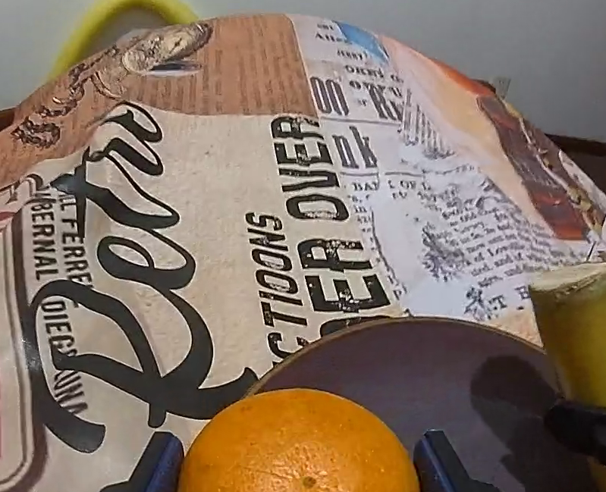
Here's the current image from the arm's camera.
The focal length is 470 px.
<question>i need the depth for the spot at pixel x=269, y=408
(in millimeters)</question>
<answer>~107 millimeters</answer>
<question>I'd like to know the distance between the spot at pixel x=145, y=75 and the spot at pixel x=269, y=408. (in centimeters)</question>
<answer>~36.4 centimeters</answer>
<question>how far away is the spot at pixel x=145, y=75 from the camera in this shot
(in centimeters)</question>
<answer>~38.4 centimeters</answer>
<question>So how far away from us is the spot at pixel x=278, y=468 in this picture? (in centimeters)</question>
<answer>~9.2 centimeters</answer>
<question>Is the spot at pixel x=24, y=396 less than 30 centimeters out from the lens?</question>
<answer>yes</answer>
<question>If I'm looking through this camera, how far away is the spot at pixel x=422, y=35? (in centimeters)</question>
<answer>~139.6 centimeters</answer>
